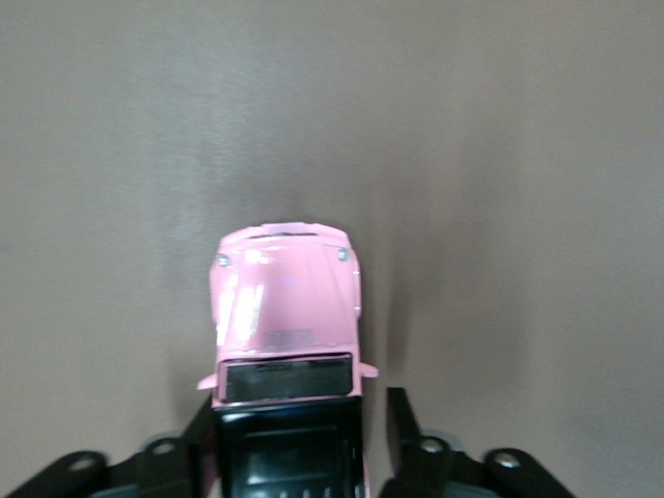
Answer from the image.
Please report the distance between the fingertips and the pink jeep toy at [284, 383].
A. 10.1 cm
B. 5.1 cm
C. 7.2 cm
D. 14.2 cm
B
